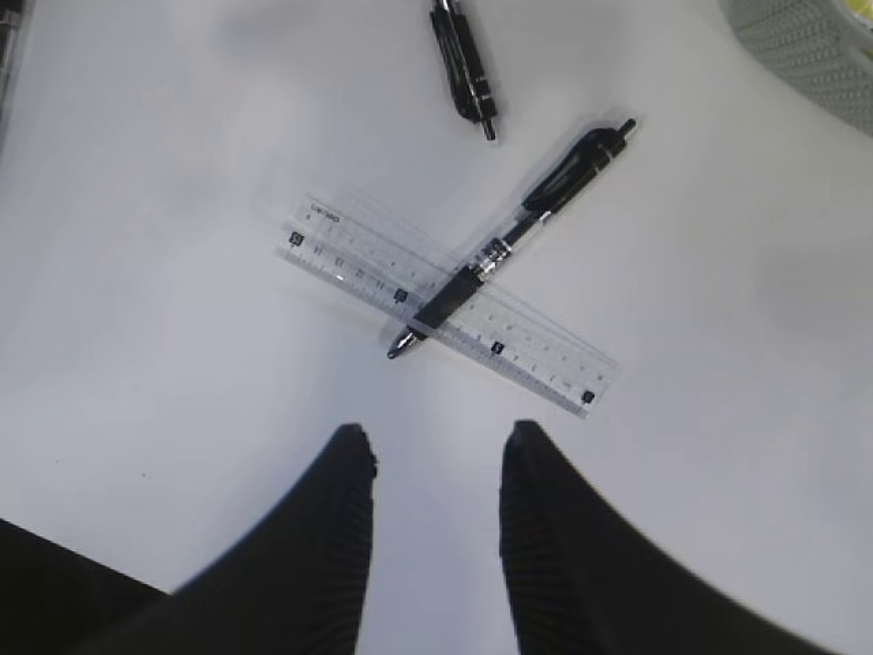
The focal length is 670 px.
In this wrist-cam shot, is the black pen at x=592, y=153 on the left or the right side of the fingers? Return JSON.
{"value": "right"}
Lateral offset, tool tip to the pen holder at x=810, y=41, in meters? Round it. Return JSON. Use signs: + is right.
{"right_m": 0.13}
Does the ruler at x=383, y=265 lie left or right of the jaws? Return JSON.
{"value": "left"}
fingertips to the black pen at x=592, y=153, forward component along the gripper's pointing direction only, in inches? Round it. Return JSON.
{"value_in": 7}
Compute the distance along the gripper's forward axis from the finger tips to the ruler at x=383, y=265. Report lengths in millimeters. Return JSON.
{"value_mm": 179}
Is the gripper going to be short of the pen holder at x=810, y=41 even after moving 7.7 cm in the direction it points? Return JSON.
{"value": true}
